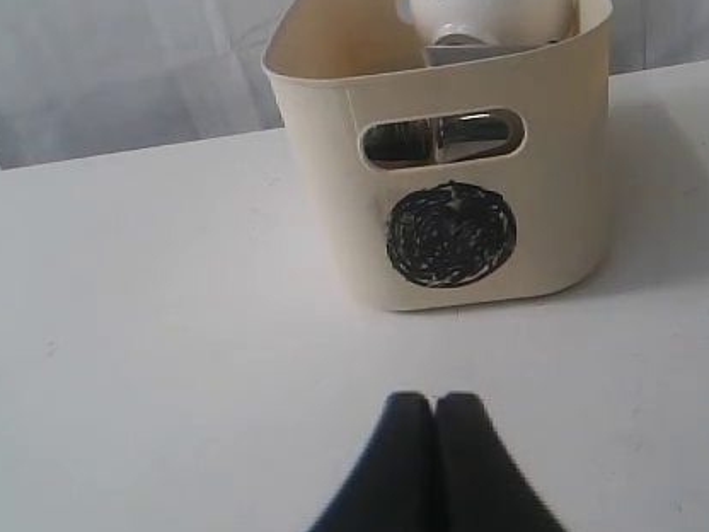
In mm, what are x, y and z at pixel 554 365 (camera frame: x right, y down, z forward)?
(97, 48, 402)

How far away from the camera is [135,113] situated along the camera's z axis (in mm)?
818

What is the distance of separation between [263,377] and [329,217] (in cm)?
9.0

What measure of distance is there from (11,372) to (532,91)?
331 mm

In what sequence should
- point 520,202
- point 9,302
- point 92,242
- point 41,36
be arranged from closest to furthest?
1. point 520,202
2. point 9,302
3. point 92,242
4. point 41,36

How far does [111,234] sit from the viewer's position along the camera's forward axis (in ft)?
2.055

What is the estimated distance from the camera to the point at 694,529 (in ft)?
1.011

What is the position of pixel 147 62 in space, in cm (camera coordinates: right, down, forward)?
(-19.0, -18.9, 78.9)

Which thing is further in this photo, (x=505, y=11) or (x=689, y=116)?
(x=689, y=116)

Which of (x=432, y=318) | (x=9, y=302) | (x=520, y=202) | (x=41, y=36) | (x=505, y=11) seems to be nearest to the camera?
(x=520, y=202)

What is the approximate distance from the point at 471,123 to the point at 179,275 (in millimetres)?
237

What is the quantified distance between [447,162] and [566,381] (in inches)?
4.66

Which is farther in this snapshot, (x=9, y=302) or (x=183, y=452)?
(x=9, y=302)

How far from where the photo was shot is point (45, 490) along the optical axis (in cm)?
40.5

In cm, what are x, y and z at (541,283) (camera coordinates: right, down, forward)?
(9.9, 1.0, 43.9)

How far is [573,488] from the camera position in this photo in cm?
33.6

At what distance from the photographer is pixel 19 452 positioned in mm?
433

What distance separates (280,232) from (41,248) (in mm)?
182

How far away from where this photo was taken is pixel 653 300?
428 millimetres

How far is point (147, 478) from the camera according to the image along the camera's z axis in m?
0.397

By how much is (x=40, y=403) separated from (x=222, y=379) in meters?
0.099

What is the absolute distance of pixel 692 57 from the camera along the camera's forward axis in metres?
0.736

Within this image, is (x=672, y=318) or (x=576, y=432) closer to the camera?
(x=576, y=432)
